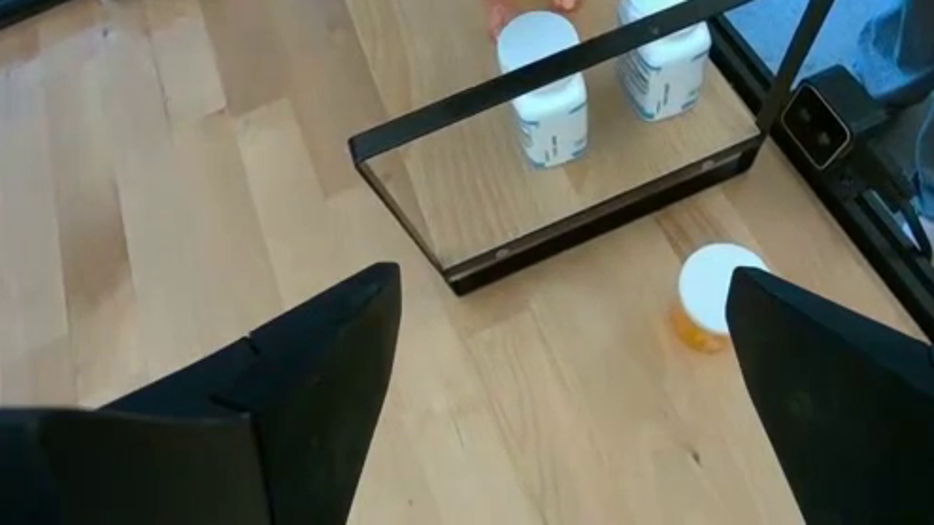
> If the hand keeps moving straight where it points, how far until the fingertips are level with the white cap at x=704, y=280?
I'd say 17.0 centimeters.
> Would moving the gripper 50 centimeters in its pointing direction leave it still before the white bottle at x=536, y=34? True or false?
false
> sideways offset the white cap at x=704, y=280 vs gripper
8.4 centimeters to the right, more or less.
> Follow the gripper's pointing line: does it get within 1 centimeter of the white bottle at x=536, y=34? True or false?
false
